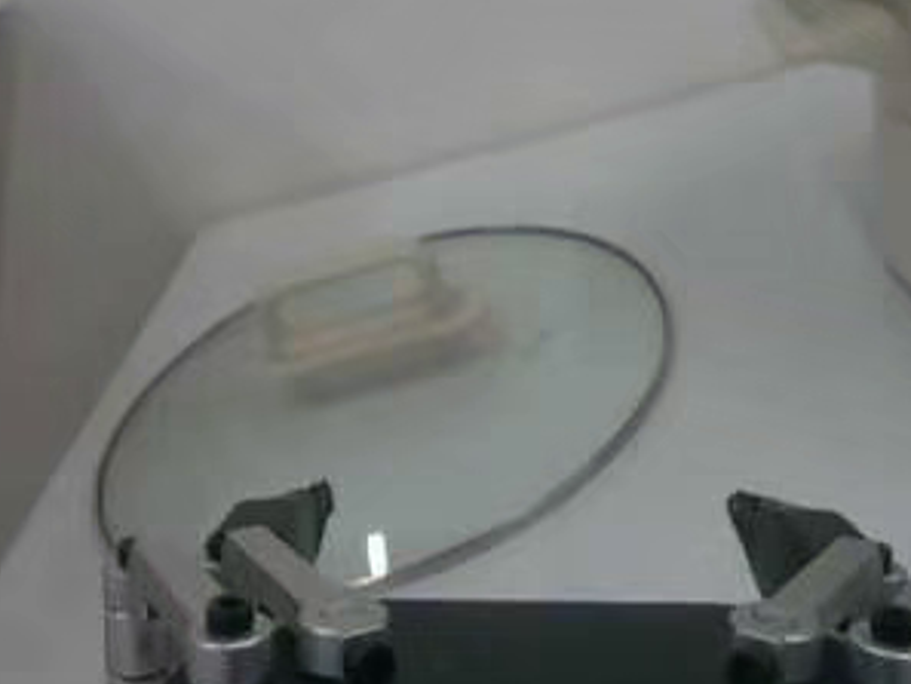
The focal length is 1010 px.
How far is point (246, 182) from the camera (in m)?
0.742
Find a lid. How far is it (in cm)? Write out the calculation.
Location: (440, 381)
Edges: (98, 519), (666, 323)
Size in pixels = √((666 - 98)² + (519 - 323)²) = 601 px
Real size ≈ 27.3 cm
Distance = focal length · real size / size in pixels = 1010 · 27.3 / 601 = 45.9 cm
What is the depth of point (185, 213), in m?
0.755
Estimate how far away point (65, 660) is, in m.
0.384
